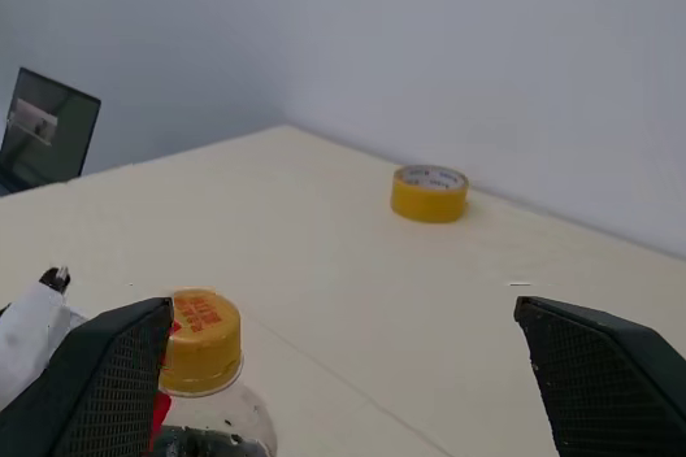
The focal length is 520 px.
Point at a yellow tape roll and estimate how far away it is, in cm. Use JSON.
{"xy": [429, 194], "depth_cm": 57.6}
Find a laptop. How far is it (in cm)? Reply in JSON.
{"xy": [46, 121], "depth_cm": 94.8}
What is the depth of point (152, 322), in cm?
9.1
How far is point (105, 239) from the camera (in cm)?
51.7
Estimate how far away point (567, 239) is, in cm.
56.1
